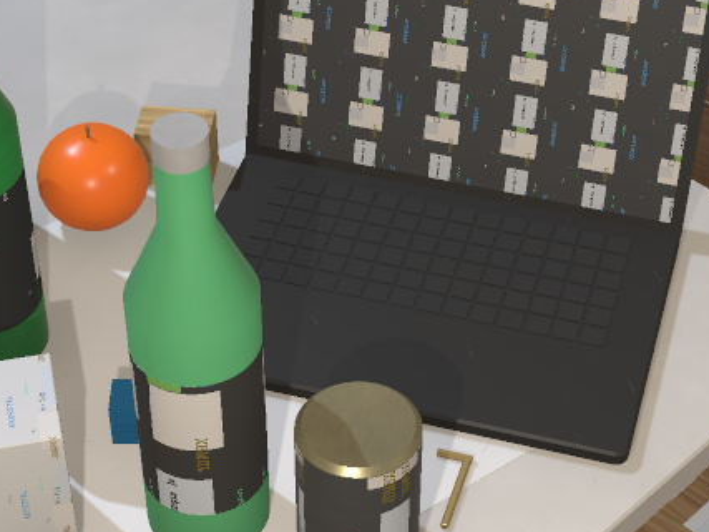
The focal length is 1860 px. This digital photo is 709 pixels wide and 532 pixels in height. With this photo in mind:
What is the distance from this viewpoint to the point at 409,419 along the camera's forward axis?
1.069m

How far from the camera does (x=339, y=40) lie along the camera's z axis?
4.382 feet

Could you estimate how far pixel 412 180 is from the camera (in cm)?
137.0

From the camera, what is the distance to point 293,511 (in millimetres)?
1161

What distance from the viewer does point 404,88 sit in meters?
1.338

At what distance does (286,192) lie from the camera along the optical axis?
1364mm

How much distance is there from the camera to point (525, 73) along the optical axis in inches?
51.48

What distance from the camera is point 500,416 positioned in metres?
1.203

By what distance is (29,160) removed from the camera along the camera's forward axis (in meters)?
1.411
